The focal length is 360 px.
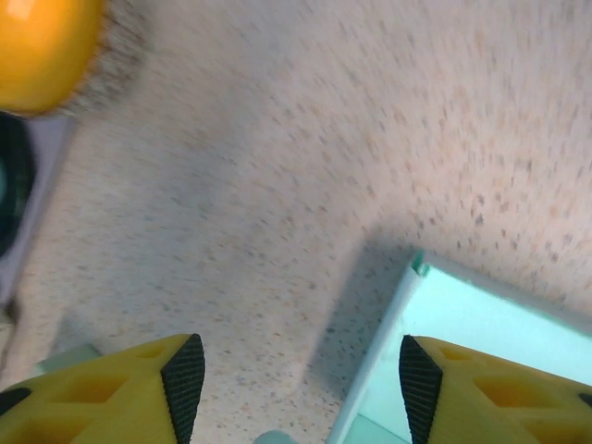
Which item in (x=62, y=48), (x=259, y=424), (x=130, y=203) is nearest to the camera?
(x=62, y=48)

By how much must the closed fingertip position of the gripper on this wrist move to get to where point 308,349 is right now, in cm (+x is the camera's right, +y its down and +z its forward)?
(0.6, 4.0, 11.7)

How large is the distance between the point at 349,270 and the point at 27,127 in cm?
27.1

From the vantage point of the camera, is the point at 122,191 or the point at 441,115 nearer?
the point at 441,115

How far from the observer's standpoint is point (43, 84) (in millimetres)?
168

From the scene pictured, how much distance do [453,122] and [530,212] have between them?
54 mm

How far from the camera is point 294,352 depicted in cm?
21.4

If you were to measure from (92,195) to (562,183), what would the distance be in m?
0.290

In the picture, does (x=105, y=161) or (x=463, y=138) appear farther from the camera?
(x=105, y=161)

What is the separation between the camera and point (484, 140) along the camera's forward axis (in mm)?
167

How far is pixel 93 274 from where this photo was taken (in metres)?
0.272

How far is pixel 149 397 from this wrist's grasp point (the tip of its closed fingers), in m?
0.040

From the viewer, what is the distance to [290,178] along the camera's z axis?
20.5 centimetres

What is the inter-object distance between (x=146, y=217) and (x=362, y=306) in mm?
156

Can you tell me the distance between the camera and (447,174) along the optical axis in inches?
6.85

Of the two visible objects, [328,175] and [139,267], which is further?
[139,267]

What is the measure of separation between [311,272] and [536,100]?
13.6 cm

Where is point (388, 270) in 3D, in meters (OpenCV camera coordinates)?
(0.048, 0.026, 0.189)

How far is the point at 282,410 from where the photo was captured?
0.722ft

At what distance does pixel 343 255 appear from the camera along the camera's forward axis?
0.647 feet

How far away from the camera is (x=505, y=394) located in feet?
0.229

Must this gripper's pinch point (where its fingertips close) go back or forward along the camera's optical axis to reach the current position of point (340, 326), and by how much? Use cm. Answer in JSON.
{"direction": "forward", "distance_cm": 10.8}

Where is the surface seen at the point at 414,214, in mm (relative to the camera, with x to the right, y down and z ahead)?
(60, -4, 181)

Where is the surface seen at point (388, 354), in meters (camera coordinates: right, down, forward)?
(0.049, 0.071, 0.192)

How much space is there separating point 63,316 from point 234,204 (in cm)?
18.8

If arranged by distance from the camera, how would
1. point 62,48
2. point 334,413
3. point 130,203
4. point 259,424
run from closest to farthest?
point 62,48, point 334,413, point 259,424, point 130,203

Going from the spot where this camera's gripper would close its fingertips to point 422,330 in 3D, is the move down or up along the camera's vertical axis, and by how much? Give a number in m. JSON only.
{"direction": "down", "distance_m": 0.022}
